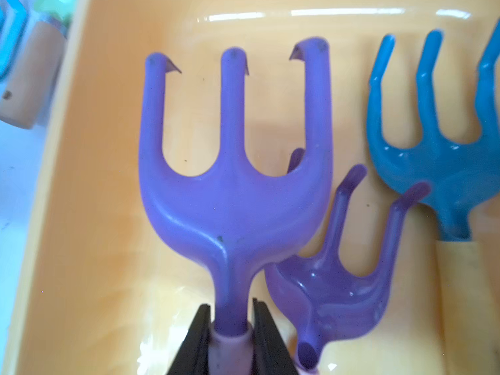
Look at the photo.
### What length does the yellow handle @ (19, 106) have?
8.8 centimetres

